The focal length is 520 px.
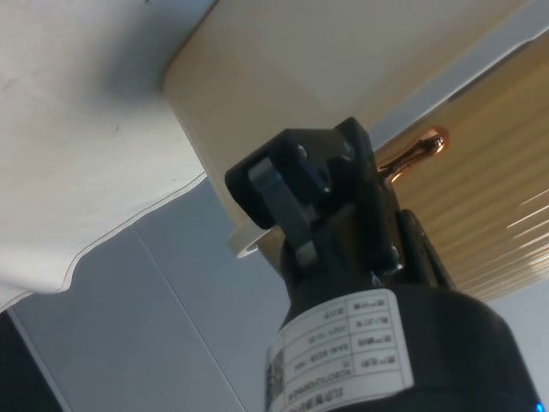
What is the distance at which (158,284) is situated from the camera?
1.371 meters

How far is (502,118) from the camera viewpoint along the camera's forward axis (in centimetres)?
25.2

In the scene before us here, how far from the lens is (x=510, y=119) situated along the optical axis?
251 mm

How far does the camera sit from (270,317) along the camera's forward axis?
4.362ft

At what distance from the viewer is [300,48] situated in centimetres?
29.3

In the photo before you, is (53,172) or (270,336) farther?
(270,336)

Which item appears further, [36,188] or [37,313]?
[37,313]

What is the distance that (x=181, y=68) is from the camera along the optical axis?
1.179ft

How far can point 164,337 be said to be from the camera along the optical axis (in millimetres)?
1371

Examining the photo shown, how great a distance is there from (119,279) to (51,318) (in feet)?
0.721

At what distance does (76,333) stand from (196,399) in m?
0.366

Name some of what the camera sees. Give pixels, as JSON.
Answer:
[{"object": "ribbed lid", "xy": [502, 193]}]

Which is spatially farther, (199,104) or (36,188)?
(36,188)

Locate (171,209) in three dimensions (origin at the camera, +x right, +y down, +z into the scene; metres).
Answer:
(-0.272, -0.016, 1.360)

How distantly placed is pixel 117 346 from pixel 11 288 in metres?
0.775

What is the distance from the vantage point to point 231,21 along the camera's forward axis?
0.324 m

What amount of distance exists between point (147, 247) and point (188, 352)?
0.293 meters

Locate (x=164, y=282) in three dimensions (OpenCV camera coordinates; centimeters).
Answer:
(-29.3, 17.7, 136.9)
